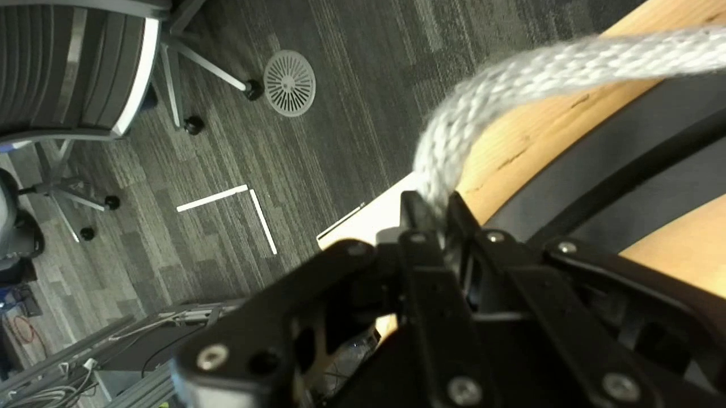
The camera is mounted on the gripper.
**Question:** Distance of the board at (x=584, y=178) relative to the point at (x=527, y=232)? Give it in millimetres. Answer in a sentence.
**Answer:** The Euclidean distance from the point at (x=527, y=232) to the board at (x=584, y=178) measures 46 mm.

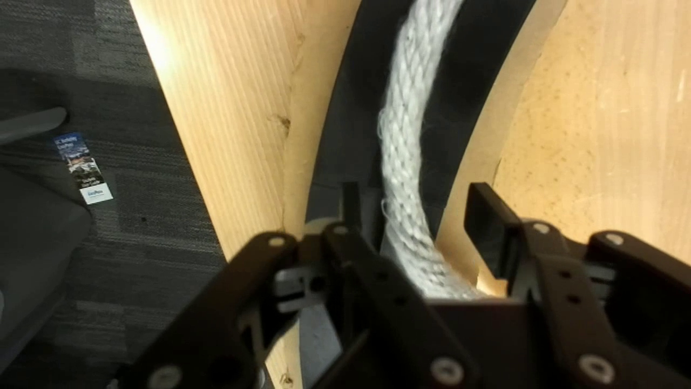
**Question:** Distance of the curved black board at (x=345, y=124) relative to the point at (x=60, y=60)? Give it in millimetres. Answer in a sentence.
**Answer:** The Euclidean distance from the point at (x=60, y=60) to the curved black board at (x=345, y=124) measures 1319 mm.

